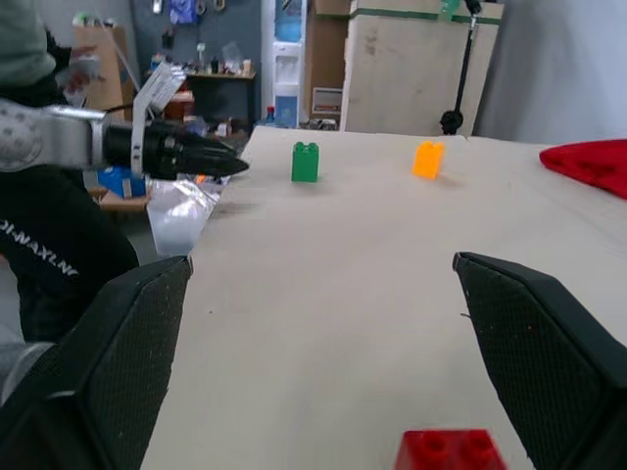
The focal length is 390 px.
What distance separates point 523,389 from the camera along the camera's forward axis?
74 millimetres

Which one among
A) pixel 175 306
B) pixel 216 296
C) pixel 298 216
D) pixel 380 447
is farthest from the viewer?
pixel 298 216

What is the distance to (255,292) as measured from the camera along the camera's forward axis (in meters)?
0.27

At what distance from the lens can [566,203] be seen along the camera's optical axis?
467 millimetres

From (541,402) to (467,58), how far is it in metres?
1.43

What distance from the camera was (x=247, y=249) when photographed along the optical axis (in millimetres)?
328

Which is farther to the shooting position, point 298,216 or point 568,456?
point 298,216

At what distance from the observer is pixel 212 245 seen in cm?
32.9

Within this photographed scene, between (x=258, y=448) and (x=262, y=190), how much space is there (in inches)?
12.55

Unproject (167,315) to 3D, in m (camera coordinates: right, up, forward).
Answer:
(-0.031, -0.019, 0.086)

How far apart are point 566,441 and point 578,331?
0.060 ft

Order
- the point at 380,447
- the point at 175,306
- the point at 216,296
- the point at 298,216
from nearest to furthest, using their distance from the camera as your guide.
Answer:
the point at 175,306
the point at 380,447
the point at 216,296
the point at 298,216

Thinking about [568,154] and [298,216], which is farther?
[568,154]

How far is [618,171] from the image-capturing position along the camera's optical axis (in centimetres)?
50.2

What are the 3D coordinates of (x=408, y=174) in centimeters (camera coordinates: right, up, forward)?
(13.9, 7.7, 53.2)

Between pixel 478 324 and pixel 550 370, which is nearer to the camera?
pixel 550 370

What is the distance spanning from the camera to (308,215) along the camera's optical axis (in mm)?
395

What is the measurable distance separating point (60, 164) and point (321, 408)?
1.141 feet

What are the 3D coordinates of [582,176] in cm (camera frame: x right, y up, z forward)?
(39.4, 7.7, 54.6)

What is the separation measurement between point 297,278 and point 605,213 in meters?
0.39

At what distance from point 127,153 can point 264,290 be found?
0.22m

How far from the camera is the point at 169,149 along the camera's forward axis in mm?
388

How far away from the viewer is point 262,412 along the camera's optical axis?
0.18m
